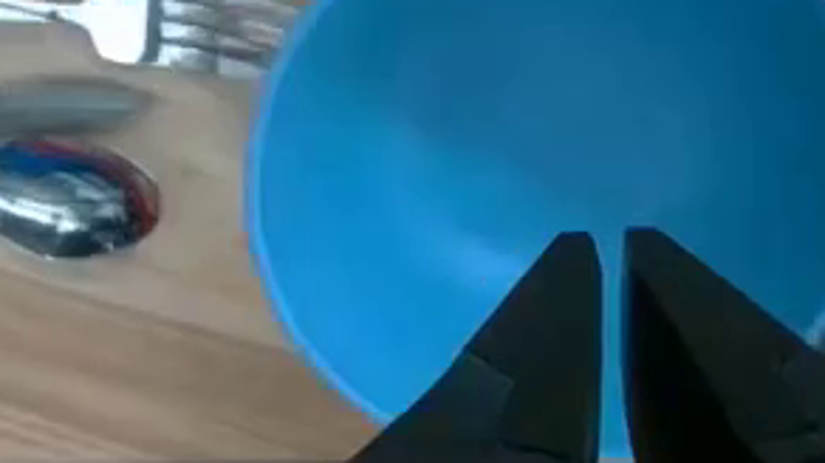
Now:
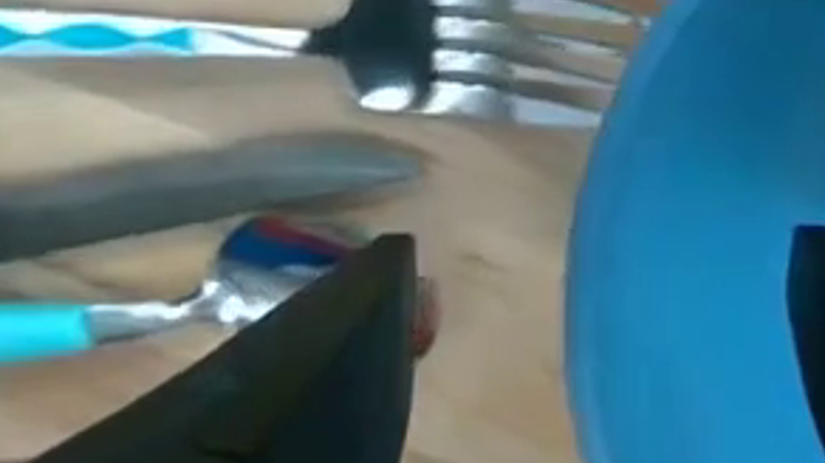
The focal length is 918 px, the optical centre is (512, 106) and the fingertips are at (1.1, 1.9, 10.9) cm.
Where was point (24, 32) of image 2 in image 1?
out of view
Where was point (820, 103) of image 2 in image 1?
[418, 70]
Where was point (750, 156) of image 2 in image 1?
[366, 102]
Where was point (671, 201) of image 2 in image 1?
[320, 125]
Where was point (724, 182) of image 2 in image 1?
[355, 115]
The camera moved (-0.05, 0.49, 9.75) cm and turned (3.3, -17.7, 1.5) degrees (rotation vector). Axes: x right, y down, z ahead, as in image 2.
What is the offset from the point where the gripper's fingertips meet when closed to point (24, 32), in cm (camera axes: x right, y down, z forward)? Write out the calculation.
Same point in image 1: out of view, so can't triangulate
Estimated depth ≈ 19.3 cm
Right of the camera = (x - centre x) · depth / focal length = (24 - 512) · 19.3 / 918 = -10.3 cm
Down from the camera = (y - centre y) · depth / focal length = (32 - 106) · 19.3 / 918 = -1.6 cm
Offset = (right, down, depth) - fingertips = (-10.3, -1.6, 19.3) - (1.1, 1.9, 10.9) = (-11.4, -3.5, 8.4) cm
Would closing now pinch that exact spot? no
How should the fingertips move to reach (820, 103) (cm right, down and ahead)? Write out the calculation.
Same point in image 1: (418, 70)
Lens distortion: small
Without the rotation = (418, 70) rotated by (-3.3, 17.7, -1.5) degrees = (704, 122)
Parallax in x = 704 - 820 = -116 px
Pixels from centre = 704 - 512 = 192 px
Depth = (focal length · move right - pixels from centre · move ahead) / parallax = (918 · (-0.05) - 192 · 9.75) / (-116) = (-45.9 - 1872) / (-116) = -1917.9 / (-116) = 16.5 cm
Right of the camera = (x - centre x) · depth / focal length = (820 - 512) · 16.5 / 918 = 5.5 cm
Down from the camera = (y - centre y) · depth / focal length = (103 - 106) · 16.5 / 918 = -0.1 cm
Offset = (right, down, depth) - fingertips = (5.5, -0.1, 16.5) - (1.1, 1.9, 10.9) = (4.4, -2.0, 5.6) cm
Would closing now pinch that exact spot? no
